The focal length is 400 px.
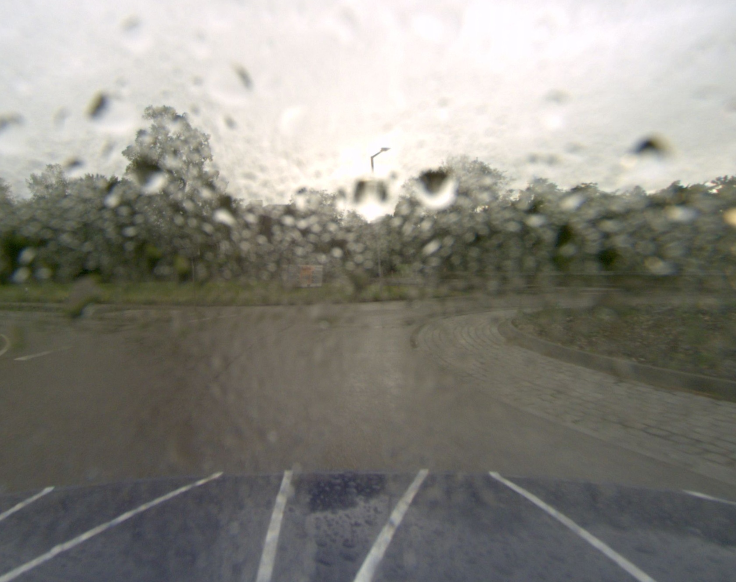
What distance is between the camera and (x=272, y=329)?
39.6 feet

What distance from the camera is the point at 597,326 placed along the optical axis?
9.94m

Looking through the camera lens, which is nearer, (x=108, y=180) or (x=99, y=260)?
(x=99, y=260)

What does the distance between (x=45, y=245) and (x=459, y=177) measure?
183 feet

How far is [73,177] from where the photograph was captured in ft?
159

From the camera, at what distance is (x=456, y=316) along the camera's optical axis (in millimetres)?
14900

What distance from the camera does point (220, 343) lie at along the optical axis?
933cm

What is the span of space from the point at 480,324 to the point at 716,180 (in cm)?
3701

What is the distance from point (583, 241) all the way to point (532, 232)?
6657 millimetres

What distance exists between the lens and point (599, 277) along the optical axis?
127 feet

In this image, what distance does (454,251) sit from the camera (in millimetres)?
52476

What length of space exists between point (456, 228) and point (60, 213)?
49.7 metres

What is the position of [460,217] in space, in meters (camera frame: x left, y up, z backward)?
(-10.07, 8.58, -49.17)

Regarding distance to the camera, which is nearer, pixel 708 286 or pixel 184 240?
pixel 708 286

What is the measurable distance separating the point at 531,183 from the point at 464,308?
112ft

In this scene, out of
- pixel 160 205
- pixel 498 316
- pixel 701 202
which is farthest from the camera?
pixel 160 205

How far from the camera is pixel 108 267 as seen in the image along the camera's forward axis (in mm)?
45143

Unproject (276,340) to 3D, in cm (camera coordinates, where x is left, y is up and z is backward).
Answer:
(242, -128, -1012)

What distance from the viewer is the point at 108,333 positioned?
10.7m

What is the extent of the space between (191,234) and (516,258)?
39.1m

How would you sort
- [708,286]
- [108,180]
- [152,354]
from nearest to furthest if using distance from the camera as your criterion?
[152,354] < [708,286] < [108,180]

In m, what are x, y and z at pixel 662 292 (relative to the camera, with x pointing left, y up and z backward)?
(-15.47, 0.03, -25.43)

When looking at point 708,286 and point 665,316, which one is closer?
point 665,316
